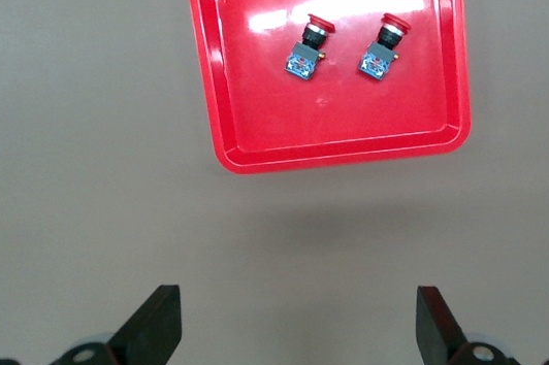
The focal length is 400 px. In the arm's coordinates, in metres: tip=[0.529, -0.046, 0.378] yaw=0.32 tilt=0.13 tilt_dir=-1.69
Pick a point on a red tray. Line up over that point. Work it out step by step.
Red tray: at (332, 144)
Spot straight below the gripper: (333, 131)
Gap right in the image ~ 0.000 m
Gap up in the image ~ -0.017 m
Image right, in the arm's axes = (cos(yaw), sin(yaw)) = (cos(0.32), sin(0.32)) = (0.949, 0.315)
Image up, in the arm's axes = (-sin(yaw), cos(yaw)) = (-0.315, 0.949)
Move = gap right * image right + gap up * image up = 0.000 * (0.949, 0.315) + (-0.017) * (-0.315, 0.949) = (0.005, -0.016) m
New position = tip + move = (0.529, -0.046) + (0.005, -0.016) = (0.534, -0.062) m
Distance to move = sqrt(0.005**2 + (-0.016)**2) = 0.017 m
Lined up already (within 0.02 m)? 0.017 < 0.02, so yes
